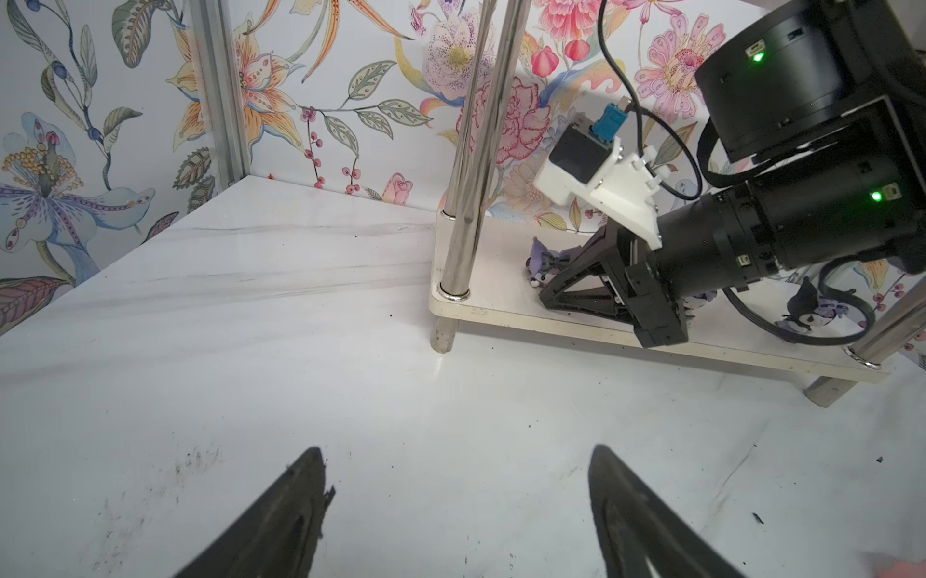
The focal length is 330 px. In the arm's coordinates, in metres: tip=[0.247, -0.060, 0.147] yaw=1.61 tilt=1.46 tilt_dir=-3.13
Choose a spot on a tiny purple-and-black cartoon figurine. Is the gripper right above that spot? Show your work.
Tiny purple-and-black cartoon figurine: at (811, 309)
Spot straight below the gripper: below the picture
Error right in the picture ≈ 0.374 m
Error up in the picture ≈ 0.201 m
Picture right, in the arm's axes = (cos(yaw), sin(yaw)) = (cos(1.61), sin(1.61)) = (-0.039, 0.999)
Picture up, in the arm's axes = (-sin(yaw), cos(yaw)) = (-0.999, -0.039)
Move = error right × picture right + error up × picture up = 0.374 × (-0.039, 0.999) + 0.201 × (-0.999, -0.039) = (-0.215, 0.366) m
New position = tip + move = (0.247, -0.060) + (-0.215, 0.366) = (0.032, 0.306) m
Distance to move = √((-0.215)² + 0.366²) = 0.424 m
Lined up (within 0.02 m)? 0.424 ≥ 0.02, so no
